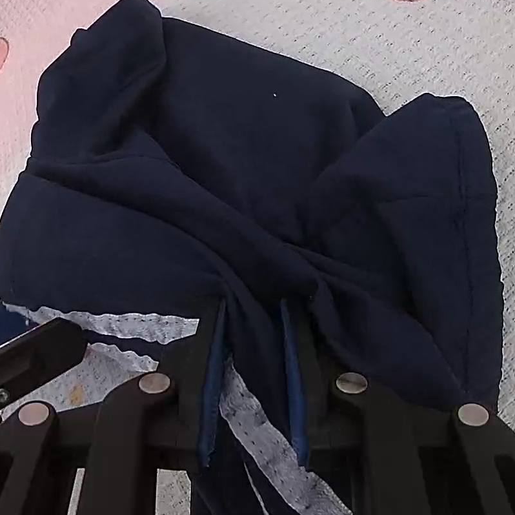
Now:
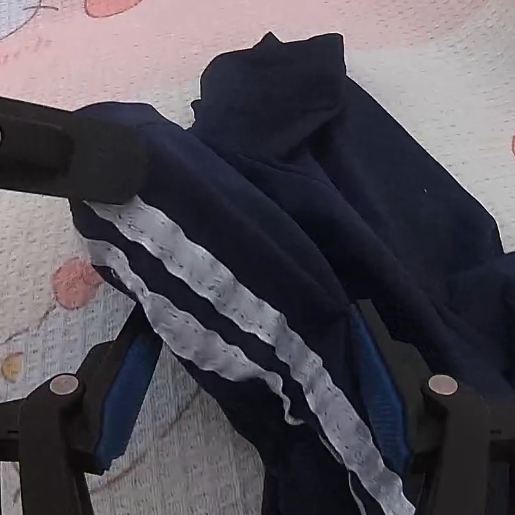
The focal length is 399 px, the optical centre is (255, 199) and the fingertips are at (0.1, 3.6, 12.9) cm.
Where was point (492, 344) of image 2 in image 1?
[373, 275]
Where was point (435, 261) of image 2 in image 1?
[290, 181]
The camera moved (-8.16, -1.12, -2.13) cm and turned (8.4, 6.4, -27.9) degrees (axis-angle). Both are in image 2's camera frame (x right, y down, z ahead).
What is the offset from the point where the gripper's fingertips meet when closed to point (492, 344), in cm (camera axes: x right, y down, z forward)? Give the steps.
Same point in image 1: (373, 275)
Lens distortion: too large to triangulate
Depth by eye ≈ 12.8 cm
Right of the camera ≈ 9.3 cm
Down from the camera ≈ 5.7 cm
From the fingertips = (right, down, depth) - fingertips = (9.3, 5.7, 12.8) - (0.1, 3.6, 12.9) = (9.2, 2.1, -0.1) cm
Between the fingers? no
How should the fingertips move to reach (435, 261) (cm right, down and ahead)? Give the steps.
Same point in image 1: (290, 181)
Lens distortion: too large to triangulate
Depth by eye ≈ 16.3 cm
Right of the camera ≈ 8.0 cm
Down from the camera ≈ 2.8 cm
From the fingertips = (right, down, depth) - fingertips = (8.0, 2.8, 16.3) - (0.1, 3.6, 12.9) = (7.9, -0.8, 3.4) cm
Between the fingers? no
